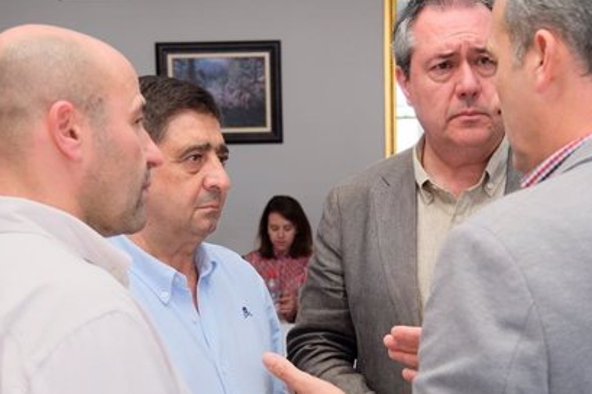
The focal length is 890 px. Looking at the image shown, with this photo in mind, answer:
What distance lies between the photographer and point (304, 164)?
696cm

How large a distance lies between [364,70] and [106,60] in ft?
19.2

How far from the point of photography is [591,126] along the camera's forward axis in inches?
40.0

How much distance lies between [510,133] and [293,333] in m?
0.87

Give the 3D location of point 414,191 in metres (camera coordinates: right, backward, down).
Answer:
(0.23, -1.76, -0.01)

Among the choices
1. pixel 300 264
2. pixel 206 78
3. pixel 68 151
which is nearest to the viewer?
pixel 68 151

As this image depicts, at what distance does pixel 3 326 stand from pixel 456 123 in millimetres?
1004

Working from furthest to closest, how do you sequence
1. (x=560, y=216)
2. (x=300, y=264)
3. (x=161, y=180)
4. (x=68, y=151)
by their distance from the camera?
1. (x=300, y=264)
2. (x=161, y=180)
3. (x=68, y=151)
4. (x=560, y=216)

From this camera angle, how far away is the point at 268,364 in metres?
1.31

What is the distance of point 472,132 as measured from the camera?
5.52ft

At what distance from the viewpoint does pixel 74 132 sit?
1.13 meters

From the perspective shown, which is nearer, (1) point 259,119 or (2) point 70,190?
(2) point 70,190

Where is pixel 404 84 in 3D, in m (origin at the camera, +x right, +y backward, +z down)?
(0.22, -1.80, -0.23)

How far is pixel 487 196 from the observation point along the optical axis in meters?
1.73

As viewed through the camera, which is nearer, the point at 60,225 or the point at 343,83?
the point at 60,225

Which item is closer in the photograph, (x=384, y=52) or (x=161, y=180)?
(x=161, y=180)

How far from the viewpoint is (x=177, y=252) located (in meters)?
1.74

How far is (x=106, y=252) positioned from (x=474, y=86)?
83 centimetres

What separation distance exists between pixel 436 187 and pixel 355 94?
17.2 ft

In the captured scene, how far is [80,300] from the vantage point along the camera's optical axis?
3.14 feet

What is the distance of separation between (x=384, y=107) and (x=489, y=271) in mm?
6063

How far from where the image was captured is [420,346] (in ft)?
3.24

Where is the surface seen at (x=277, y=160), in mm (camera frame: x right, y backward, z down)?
(-145, -6953, -285)
